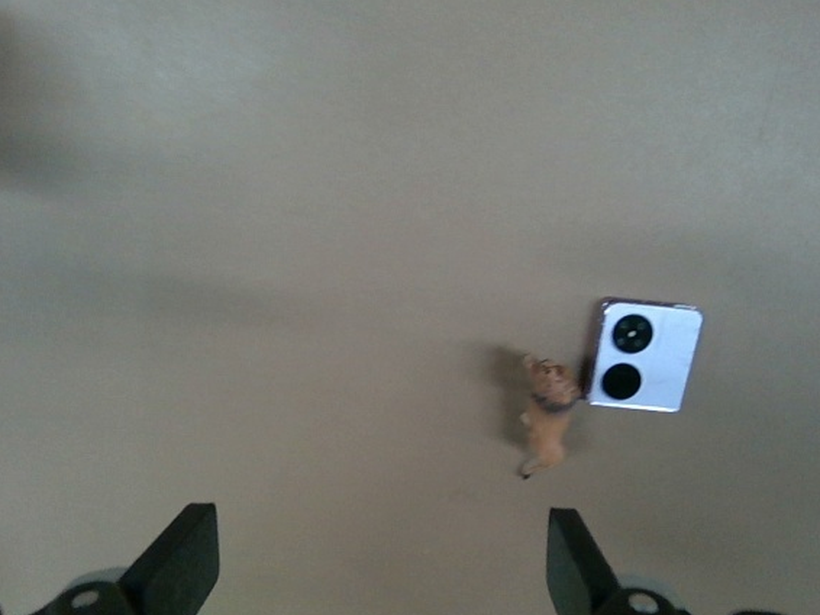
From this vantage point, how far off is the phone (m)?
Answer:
about 0.428m
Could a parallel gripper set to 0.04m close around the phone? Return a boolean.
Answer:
false
